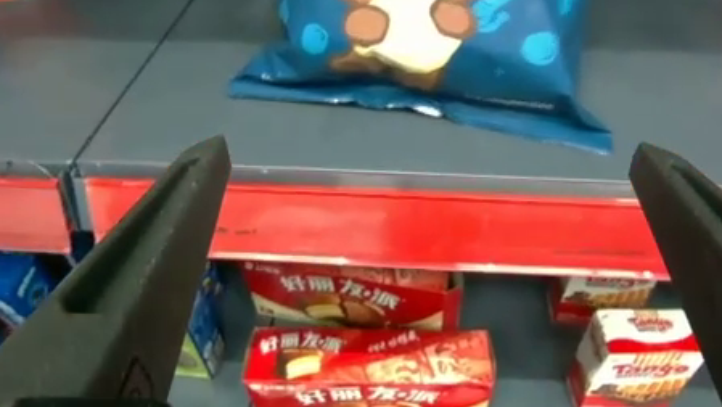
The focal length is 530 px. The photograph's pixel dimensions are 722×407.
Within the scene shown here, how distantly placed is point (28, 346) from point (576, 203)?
0.739 feet

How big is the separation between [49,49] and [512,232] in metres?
0.33

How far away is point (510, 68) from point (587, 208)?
0.08m

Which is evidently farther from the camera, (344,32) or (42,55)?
(42,55)

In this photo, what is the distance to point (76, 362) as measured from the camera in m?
0.07

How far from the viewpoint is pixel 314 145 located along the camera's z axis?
279 mm

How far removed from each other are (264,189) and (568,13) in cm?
17.5

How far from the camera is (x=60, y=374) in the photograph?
71mm

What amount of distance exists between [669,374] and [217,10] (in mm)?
537

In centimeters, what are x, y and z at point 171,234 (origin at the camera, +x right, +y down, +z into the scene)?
(-3.2, 0.5, 9.4)

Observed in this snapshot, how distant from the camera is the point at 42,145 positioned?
29.7cm

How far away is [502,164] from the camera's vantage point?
0.26 m

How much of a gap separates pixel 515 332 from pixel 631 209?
439mm

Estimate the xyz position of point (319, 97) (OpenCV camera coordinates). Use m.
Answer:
(-0.023, -0.060, 0.298)

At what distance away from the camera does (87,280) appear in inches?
3.33

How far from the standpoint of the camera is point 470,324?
658mm

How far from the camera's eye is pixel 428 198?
254 mm

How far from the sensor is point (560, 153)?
0.853ft

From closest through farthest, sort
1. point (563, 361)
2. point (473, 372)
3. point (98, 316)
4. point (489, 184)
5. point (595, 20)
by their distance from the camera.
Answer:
1. point (98, 316)
2. point (489, 184)
3. point (595, 20)
4. point (473, 372)
5. point (563, 361)

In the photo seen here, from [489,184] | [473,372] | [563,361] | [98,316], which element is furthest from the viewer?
[563,361]

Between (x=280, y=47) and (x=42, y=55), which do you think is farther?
(x=42, y=55)

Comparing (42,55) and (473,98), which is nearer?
(473,98)

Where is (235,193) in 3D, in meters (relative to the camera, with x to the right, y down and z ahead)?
(-0.062, -0.005, 0.269)
